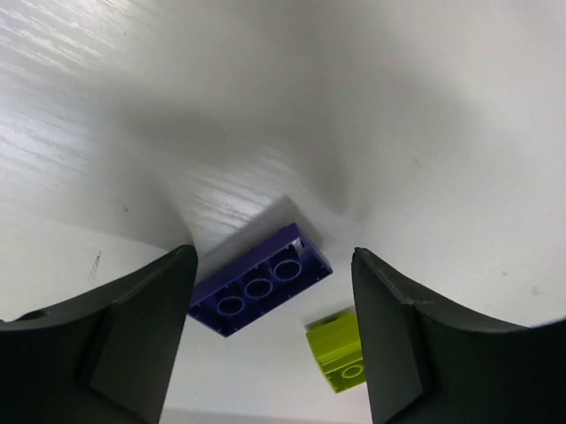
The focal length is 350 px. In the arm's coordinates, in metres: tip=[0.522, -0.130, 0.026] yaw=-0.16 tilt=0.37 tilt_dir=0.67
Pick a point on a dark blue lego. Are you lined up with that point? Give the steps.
Dark blue lego: pixel (281, 267)
Going straight down, the gripper lands at: (268, 252)
Error right in the picture: about 0.006 m
Error up in the picture: about -0.013 m
Picture right, in the arm's axes = (cos(yaw), sin(yaw)) = (cos(-0.16), sin(-0.16)) = (0.987, -0.159)
Picture up, in the arm's axes = (-sin(yaw), cos(yaw)) = (0.159, 0.987)
Move = error right * picture right + error up * picture up = 0.006 * (0.987, -0.159) + (-0.013) * (0.159, 0.987) = (0.004, -0.014) m
New position = tip + move = (0.522, -0.130) + (0.004, -0.014) = (0.526, -0.144) m
Distance to move = sqrt(0.004^2 + (-0.014)^2) = 0.015 m
Lined up (within 0.02 m)? 0.015 < 0.02, so yes
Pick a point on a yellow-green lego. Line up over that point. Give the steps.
Yellow-green lego: pixel (334, 344)
Going straight down, the gripper lands at: (268, 252)
Error right in the picture: about 0.035 m
Error up in the picture: about -0.072 m
Picture right, in the arm's axes = (cos(yaw), sin(yaw)) = (cos(-0.16), sin(-0.16)) = (0.987, -0.159)
Picture up, in the arm's axes = (-sin(yaw), cos(yaw)) = (0.159, 0.987)
Move = error right * picture right + error up * picture up = 0.035 * (0.987, -0.159) + (-0.072) * (0.159, 0.987) = (0.023, -0.077) m
New position = tip + move = (0.522, -0.130) + (0.023, -0.077) = (0.545, -0.207) m
Distance to move = sqrt(0.023^2 + (-0.077)^2) = 0.080 m
Already lined up (within 0.02 m)? 0.080 >= 0.02, so no
